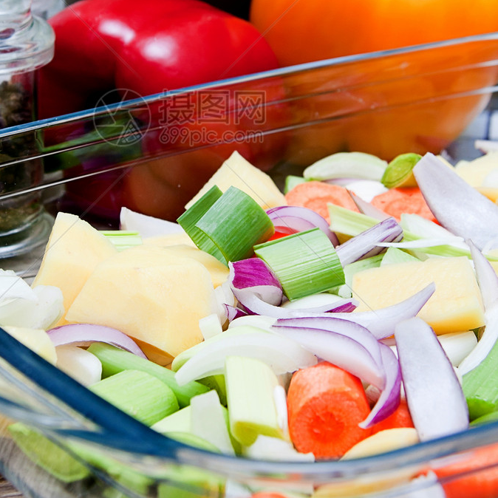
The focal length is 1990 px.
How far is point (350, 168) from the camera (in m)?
0.659
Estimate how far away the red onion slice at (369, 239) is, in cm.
60.5
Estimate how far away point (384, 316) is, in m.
0.566
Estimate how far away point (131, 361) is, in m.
0.563
